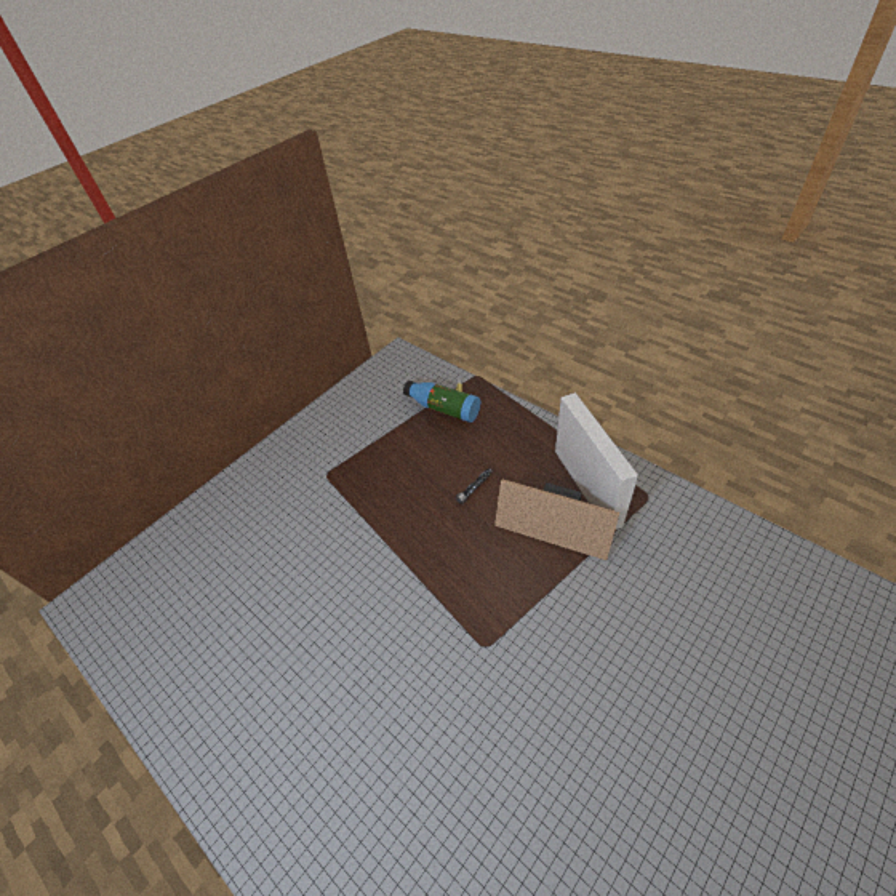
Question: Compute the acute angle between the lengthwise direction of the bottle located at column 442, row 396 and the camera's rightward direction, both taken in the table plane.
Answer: 29 deg

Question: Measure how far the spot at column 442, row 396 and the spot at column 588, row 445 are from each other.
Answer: 29.5 cm

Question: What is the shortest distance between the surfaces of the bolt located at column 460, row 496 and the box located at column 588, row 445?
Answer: 11.8 cm

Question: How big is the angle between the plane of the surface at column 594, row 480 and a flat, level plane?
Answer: 90 deg

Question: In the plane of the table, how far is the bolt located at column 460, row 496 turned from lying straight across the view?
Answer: 48 deg

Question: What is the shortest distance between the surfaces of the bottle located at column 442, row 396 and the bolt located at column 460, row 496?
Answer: 10.8 cm

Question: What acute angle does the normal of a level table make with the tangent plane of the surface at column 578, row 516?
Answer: 21 deg

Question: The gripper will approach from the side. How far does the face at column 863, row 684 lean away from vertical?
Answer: 90 deg

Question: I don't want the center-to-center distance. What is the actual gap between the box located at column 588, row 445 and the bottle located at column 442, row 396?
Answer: 15.9 cm

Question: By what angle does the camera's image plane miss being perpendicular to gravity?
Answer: 41 deg

